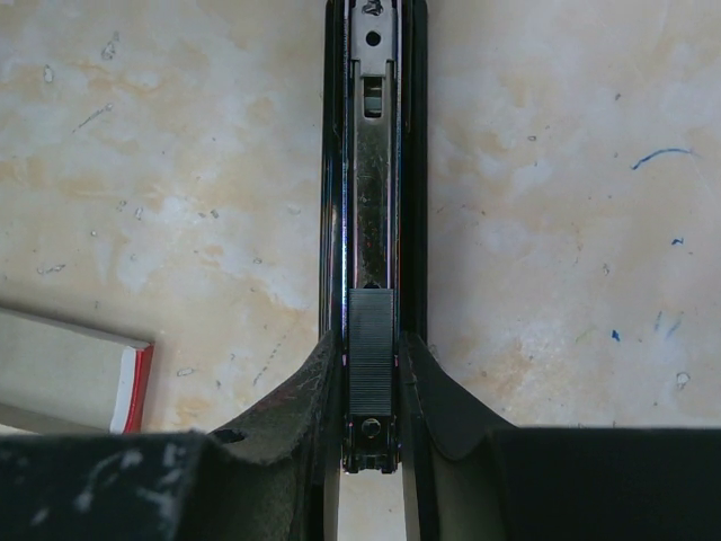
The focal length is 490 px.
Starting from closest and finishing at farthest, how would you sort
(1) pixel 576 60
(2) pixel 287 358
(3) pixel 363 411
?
(3) pixel 363 411 < (1) pixel 576 60 < (2) pixel 287 358

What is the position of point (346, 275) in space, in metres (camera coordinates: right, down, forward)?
(-0.004, 0.001, 0.133)

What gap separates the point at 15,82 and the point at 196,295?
3.95 inches

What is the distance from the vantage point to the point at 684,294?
0.488 ft

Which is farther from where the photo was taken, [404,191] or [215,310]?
[215,310]

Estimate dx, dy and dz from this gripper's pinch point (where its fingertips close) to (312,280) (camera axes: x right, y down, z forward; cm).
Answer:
(-2.1, -1.8, 1.9)

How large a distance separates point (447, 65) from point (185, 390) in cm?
14.4

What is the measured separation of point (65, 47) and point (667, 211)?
211 millimetres

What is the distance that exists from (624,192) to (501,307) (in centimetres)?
5.3

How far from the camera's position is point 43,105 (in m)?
0.18

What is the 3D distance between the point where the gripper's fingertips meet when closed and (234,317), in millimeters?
55

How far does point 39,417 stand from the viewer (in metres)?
0.19

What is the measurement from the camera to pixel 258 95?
166mm

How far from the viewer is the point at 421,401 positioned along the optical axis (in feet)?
0.29

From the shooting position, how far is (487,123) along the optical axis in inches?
6.09

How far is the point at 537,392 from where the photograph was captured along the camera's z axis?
0.521 feet

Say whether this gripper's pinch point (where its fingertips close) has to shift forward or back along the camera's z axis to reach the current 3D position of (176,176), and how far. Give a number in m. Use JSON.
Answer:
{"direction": "forward", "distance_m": 0.024}

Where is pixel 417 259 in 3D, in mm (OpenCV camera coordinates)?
(16, -3, 136)

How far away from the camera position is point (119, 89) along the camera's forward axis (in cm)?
17.4

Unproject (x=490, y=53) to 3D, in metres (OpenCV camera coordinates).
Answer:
(0.042, -0.069, 0.153)

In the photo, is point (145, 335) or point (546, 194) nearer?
point (546, 194)

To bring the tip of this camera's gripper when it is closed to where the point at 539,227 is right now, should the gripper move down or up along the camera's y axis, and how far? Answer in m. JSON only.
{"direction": "up", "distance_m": 0.036}

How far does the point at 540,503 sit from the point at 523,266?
5.27 inches

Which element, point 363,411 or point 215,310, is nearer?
point 363,411

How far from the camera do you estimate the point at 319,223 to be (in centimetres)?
16.6

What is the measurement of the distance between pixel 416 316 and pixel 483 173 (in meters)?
0.06

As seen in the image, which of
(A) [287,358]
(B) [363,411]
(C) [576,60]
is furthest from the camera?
(A) [287,358]
